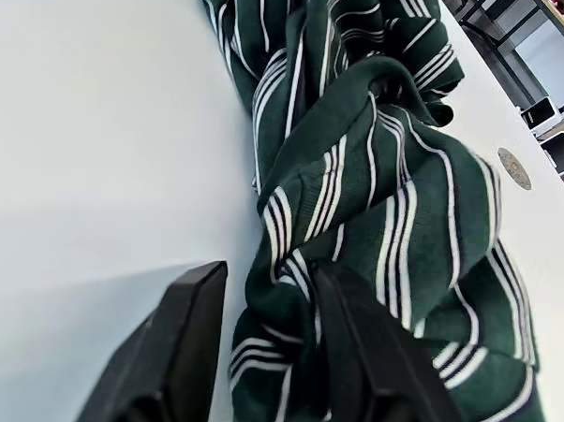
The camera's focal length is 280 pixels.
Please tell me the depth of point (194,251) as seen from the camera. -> I'd say 11.4 cm.
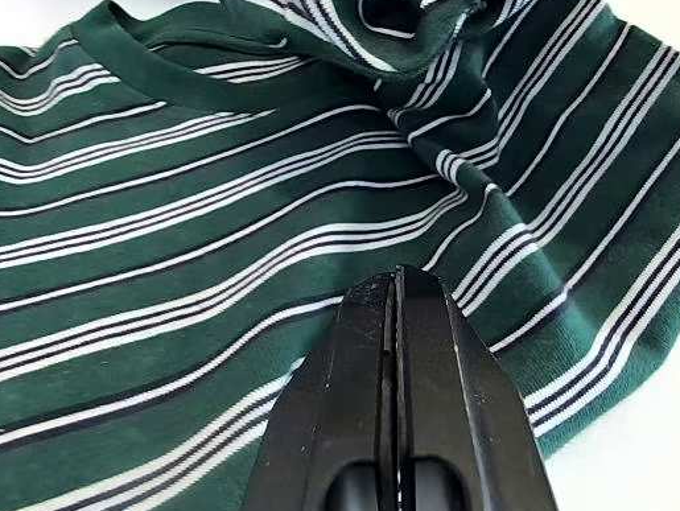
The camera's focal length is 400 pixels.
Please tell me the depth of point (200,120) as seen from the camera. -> I'd say 16.0 cm.
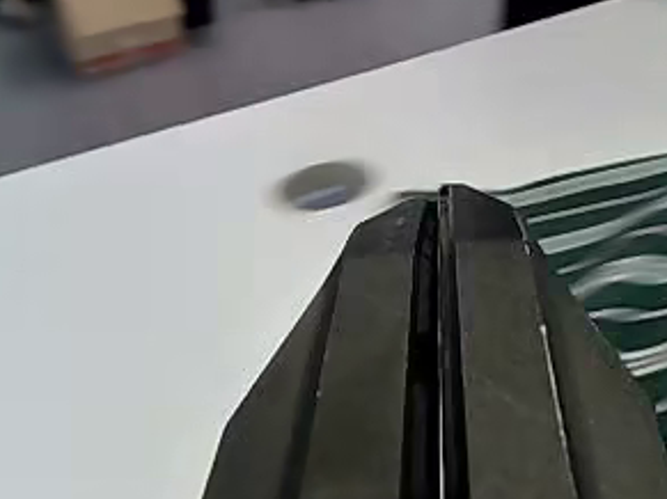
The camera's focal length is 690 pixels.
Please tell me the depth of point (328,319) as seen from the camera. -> I'd say 7.0 cm.
